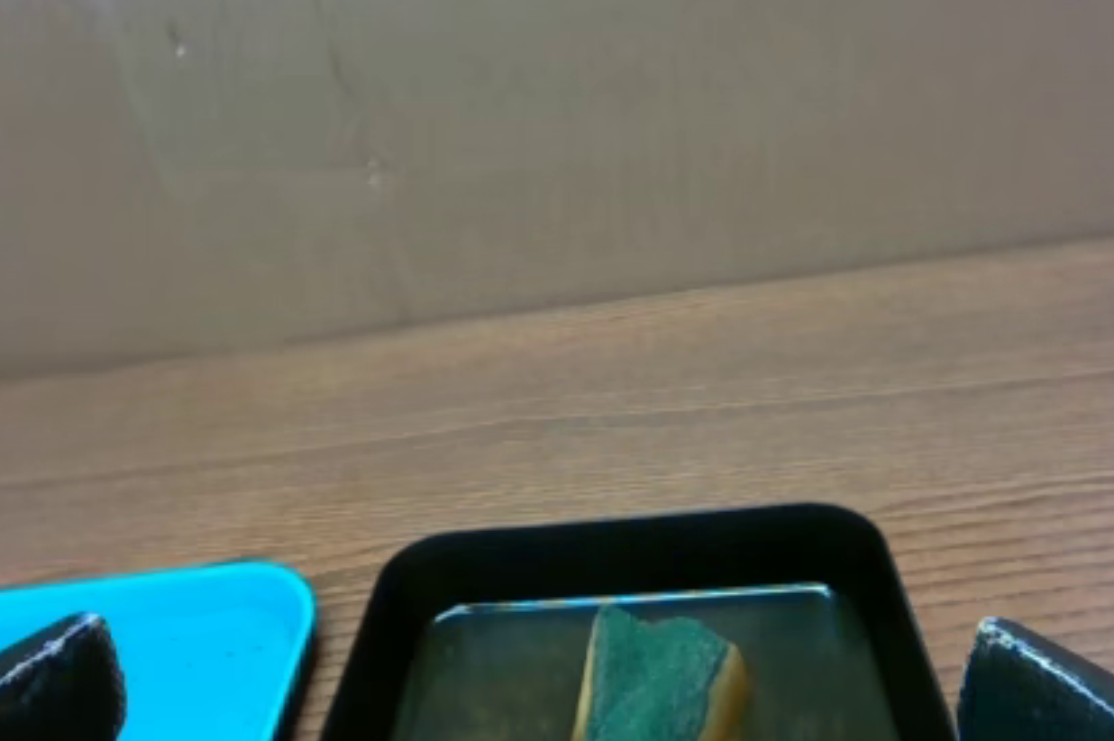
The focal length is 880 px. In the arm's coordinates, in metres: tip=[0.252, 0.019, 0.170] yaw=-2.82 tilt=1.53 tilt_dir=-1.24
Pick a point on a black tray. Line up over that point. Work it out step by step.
Black tray: at (450, 720)
Spot straight below the gripper: below the picture
Error right in the picture ≈ -0.066 m
Error up in the picture ≈ 0.151 m
Picture right, in the arm's axes = (cos(yaw), sin(yaw)) = (cos(-2.82), sin(-2.82)) = (-0.949, -0.316)
Picture up, in the arm's axes = (-sin(yaw), cos(yaw)) = (0.316, -0.949)
Move = error right × picture right + error up × picture up = -0.066 × (-0.949, -0.316) + 0.151 × (0.316, -0.949) = (0.110, -0.122) m
Target = tip + move = (0.252, 0.019) + (0.110, -0.122) = (0.362, -0.103) m
Length of the move = √(0.110² + (-0.122)²) = 0.164 m
Lined up to begin with (within 0.02 m)? 0.164 ≥ 0.02, so no
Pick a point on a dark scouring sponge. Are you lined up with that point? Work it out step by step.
Dark scouring sponge: at (666, 674)
Spot straight below the gripper: below the picture
Error right in the picture ≈ 0.014 m
Error up in the picture ≈ 0.136 m
Picture right, in the arm's axes = (cos(yaw), sin(yaw)) = (cos(-2.82), sin(-2.82)) = (-0.949, -0.316)
Picture up, in the arm's axes = (-sin(yaw), cos(yaw)) = (0.316, -0.949)
Move = error right × picture right + error up × picture up = 0.014 × (-0.949, -0.316) + 0.136 × (0.316, -0.949) = (0.030, -0.133) m
Target = tip + move = (0.252, 0.019) + (0.030, -0.133) = (0.282, -0.114) m
Length of the move = √(0.030² + (-0.133)²) = 0.136 m
Lined up (within 0.02 m)? 0.136 ≥ 0.02, so no
